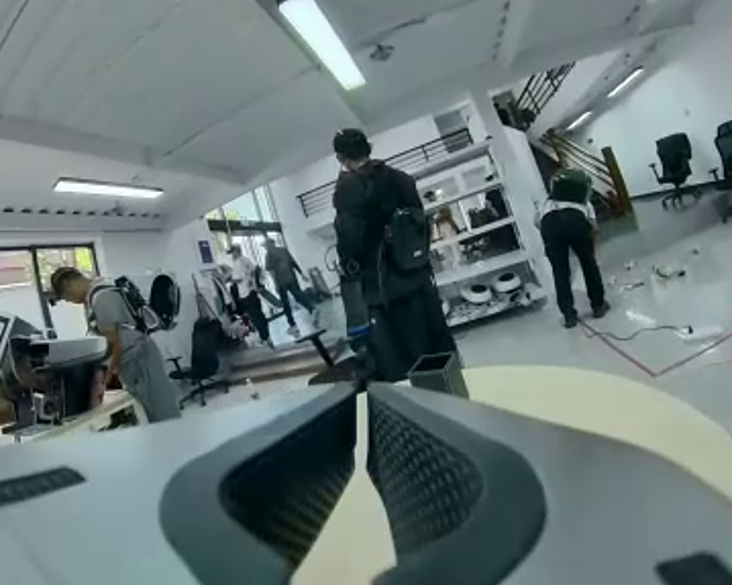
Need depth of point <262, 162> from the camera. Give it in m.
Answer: 3.93 m from the camera.
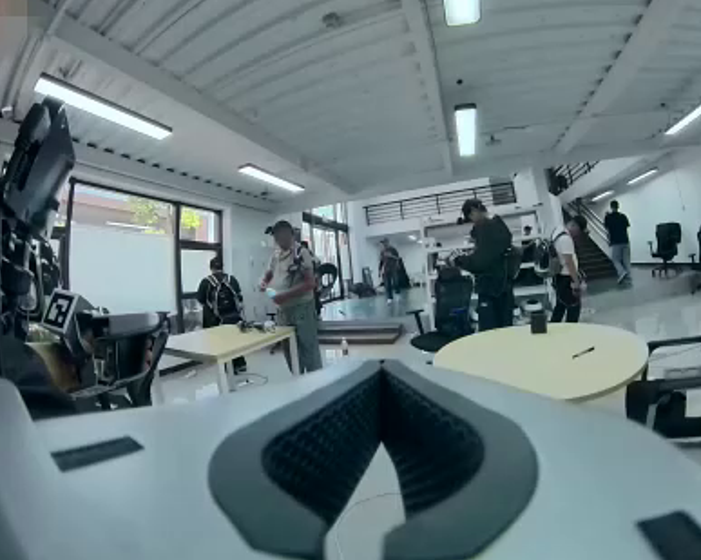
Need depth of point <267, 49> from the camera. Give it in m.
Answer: 1.58 m from the camera.
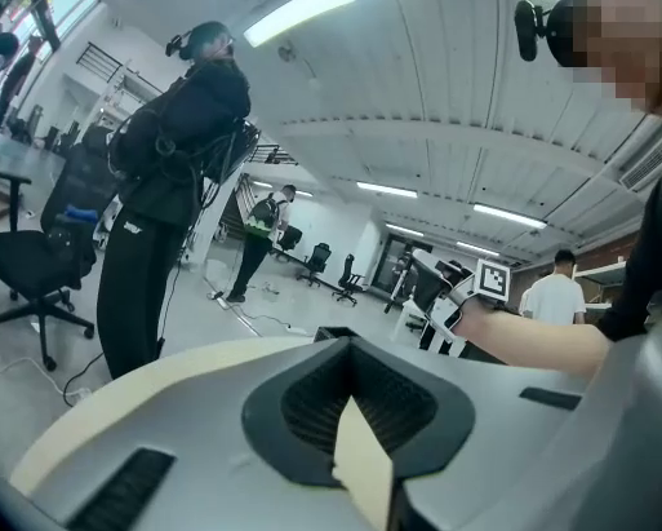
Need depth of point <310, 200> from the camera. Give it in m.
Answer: 5.02 m from the camera.
